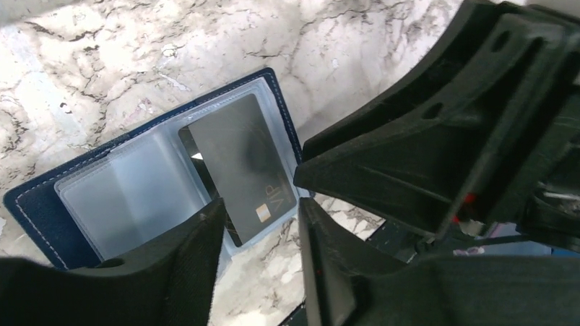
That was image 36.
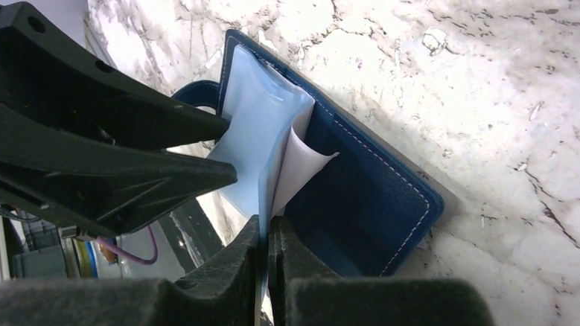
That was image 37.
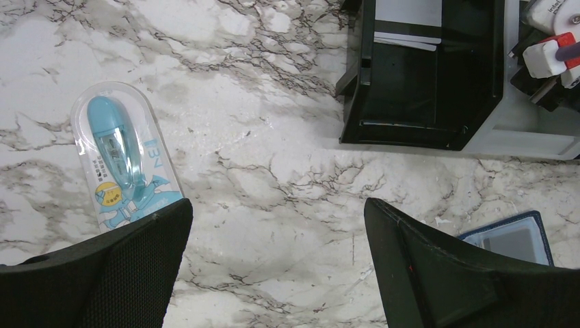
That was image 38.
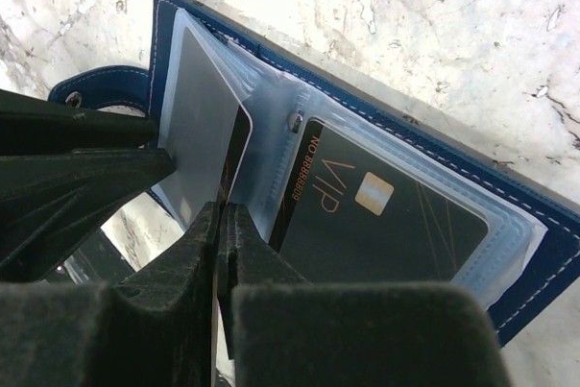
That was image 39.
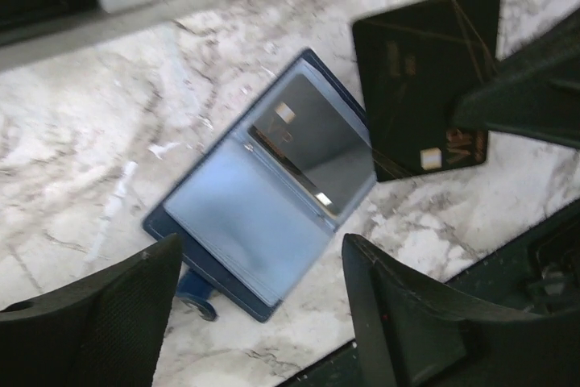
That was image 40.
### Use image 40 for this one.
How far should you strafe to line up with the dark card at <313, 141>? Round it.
I'd say 3 cm right.

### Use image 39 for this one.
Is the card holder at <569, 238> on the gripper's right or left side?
Should be right.

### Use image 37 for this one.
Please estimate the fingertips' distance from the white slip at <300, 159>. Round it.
The white slip at <300, 159> is 3 cm away.

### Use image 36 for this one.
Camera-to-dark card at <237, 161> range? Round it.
I'd estimate 19 cm.

